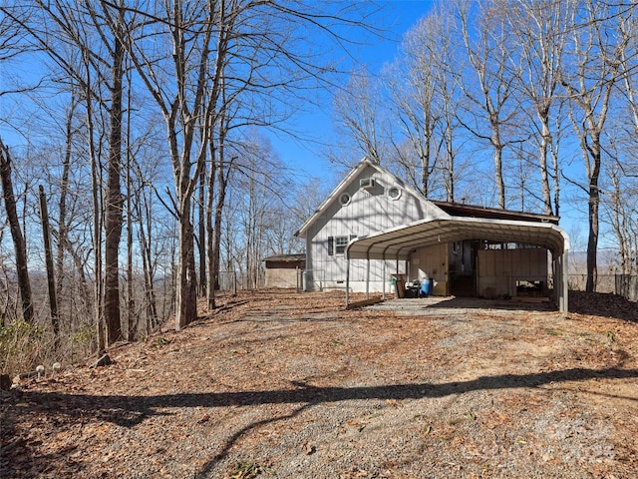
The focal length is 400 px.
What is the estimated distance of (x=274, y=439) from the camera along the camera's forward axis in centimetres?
374

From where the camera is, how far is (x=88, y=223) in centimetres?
1459

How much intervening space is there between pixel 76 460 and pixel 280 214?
113 ft

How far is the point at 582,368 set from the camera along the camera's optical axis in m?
5.38

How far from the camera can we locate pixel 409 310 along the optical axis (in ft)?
35.9

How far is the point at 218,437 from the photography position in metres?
3.83

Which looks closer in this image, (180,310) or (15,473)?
(15,473)

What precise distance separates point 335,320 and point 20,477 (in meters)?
6.83

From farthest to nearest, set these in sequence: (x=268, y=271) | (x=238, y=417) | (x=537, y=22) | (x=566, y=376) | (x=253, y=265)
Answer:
(x=253, y=265) > (x=268, y=271) > (x=537, y=22) > (x=566, y=376) > (x=238, y=417)

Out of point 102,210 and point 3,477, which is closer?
point 3,477

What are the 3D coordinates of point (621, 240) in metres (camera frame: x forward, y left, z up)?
(27.59, -20.77, -0.10)

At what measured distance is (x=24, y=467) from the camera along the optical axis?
344 centimetres

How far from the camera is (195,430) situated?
158 inches

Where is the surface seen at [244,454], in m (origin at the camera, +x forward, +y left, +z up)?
(3.49, 0.65, -1.87)

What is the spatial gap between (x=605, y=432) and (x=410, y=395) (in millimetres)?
1853

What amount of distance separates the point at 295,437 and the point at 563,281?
760 centimetres

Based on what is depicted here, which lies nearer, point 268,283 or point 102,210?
point 102,210

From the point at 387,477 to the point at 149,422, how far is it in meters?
2.63

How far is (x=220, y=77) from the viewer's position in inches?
353

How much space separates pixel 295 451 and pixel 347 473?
0.57 metres

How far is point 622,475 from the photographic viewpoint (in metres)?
2.90

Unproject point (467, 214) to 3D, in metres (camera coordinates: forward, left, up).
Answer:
(14.82, -5.46, 0.94)

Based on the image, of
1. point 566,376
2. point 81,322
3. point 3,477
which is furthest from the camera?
point 81,322
